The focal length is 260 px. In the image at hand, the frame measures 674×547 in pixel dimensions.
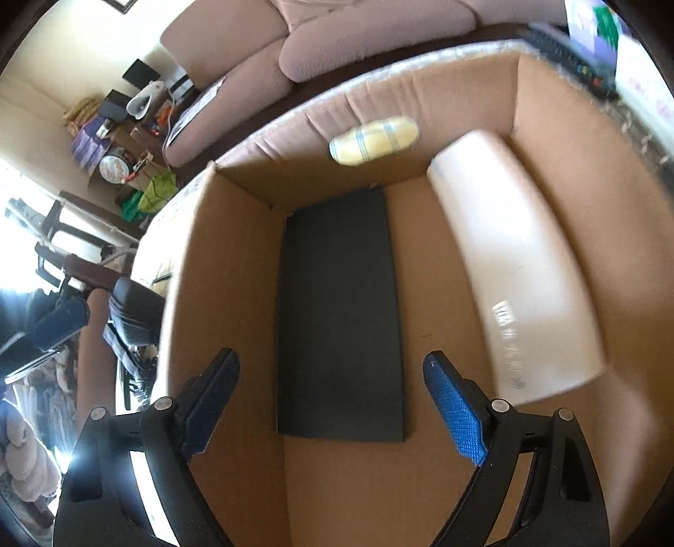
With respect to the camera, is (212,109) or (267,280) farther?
(212,109)

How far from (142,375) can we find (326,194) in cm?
27.0

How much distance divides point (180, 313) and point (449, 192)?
6.91 inches

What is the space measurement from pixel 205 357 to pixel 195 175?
1.044 m

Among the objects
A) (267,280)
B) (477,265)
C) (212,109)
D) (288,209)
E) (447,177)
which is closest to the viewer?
(477,265)

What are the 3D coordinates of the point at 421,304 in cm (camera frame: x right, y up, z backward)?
(5.6, -1.5, -15.3)

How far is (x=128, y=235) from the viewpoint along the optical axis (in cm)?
98.2

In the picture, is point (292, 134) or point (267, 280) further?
point (267, 280)

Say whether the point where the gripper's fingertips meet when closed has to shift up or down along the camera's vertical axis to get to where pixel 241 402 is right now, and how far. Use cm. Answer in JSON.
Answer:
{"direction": "down", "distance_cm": 3.8}

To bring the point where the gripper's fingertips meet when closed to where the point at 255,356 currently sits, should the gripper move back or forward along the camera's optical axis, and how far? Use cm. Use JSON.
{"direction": "forward", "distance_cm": 2.9}

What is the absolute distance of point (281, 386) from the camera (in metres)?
0.166

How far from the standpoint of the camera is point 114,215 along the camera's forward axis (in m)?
0.936

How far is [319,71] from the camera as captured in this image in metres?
0.585

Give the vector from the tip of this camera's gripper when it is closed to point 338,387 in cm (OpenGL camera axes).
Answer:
(0.4, -2.9, -2.0)

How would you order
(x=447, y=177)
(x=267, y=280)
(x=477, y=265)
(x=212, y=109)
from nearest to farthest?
(x=477, y=265)
(x=447, y=177)
(x=267, y=280)
(x=212, y=109)

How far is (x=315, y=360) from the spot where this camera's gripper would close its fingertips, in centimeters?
3.8

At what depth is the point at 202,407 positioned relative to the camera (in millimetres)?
70

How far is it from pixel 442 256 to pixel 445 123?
8.8cm

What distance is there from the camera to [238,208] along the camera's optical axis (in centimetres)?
17.4

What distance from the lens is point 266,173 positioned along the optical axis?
0.172 meters

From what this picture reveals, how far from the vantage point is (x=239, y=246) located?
0.169m

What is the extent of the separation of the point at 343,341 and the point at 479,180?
13.0 cm

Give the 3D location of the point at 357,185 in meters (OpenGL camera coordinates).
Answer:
(0.021, 0.073, -0.192)

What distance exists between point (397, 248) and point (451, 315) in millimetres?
59

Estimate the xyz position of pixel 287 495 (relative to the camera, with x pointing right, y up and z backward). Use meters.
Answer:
(-0.032, -0.160, -0.142)

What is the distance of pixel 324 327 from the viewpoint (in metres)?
0.167
